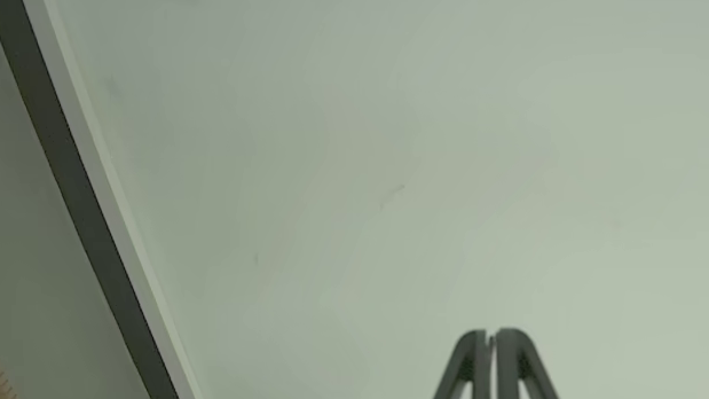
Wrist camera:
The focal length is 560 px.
estimated 3D distance, pixel x=93, y=195 to pixel x=118, y=181: 3.3 centimetres
estimated 3D distance, pixel x=635, y=114 to pixel x=142, y=200: 54.1 centimetres
estimated 3D distance, pixel x=254, y=214 to pixel x=37, y=263: 23.1 centimetres
pixel x=142, y=200 range from camera: 69.5 centimetres
estimated depth of pixel x=635, y=114: 53.3 centimetres
depth of pixel x=154, y=102: 65.1 centimetres
pixel x=37, y=263 distance from lens: 66.5 centimetres
depth to pixel x=93, y=195: 69.7 centimetres
